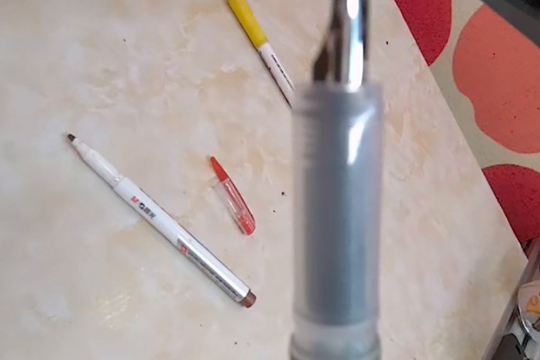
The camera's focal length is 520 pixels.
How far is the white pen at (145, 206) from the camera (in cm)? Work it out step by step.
Physical size: about 13.3 cm
Edges: (67, 135), (252, 303)
Size in pixels = sqrt((252 - 67)^2 + (303 - 135)^2) = 250 px
Depth = focal length * physical size / size in pixels = 520 * 13.3 / 250 = 27.7 cm
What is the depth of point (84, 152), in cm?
27.1
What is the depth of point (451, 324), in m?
0.48
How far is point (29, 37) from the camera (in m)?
0.28
